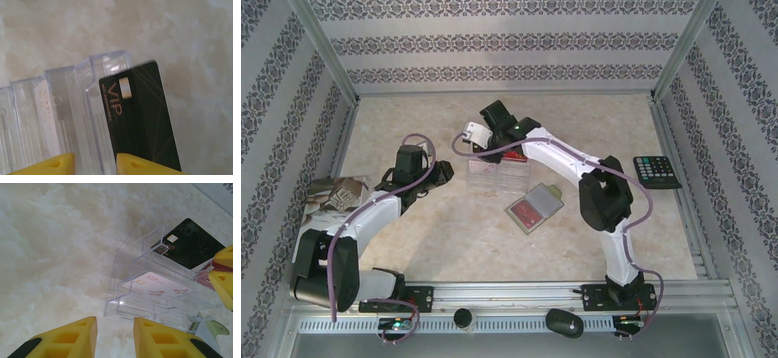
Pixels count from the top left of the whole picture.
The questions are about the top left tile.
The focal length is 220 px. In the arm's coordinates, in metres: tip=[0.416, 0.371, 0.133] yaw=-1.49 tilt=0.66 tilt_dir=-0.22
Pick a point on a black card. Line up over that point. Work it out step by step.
Black card: at (139, 113)
Spot straight below the gripper: (67, 140)
Error right in the picture ≈ 0.029 m
Error up in the picture ≈ 0.022 m
Picture right, in the arm's axes = (cos(yaw), sin(yaw)) = (cos(-1.49), sin(-1.49)) = (0.081, -0.997)
Picture up, in the arm's axes = (-sin(yaw), cos(yaw)) = (0.997, 0.081)
Move = error right * picture right + error up * picture up = 0.029 * (0.081, -0.997) + 0.022 * (0.997, 0.081) = (0.024, -0.027) m
Goal = tip + move = (0.416, 0.371) + (0.024, -0.027) = (0.440, 0.344) m
Length of the move = sqrt(0.024^2 + (-0.027)^2) = 0.036 m
Lined up to begin with (within 0.02 m)? 0.036 >= 0.02, so no
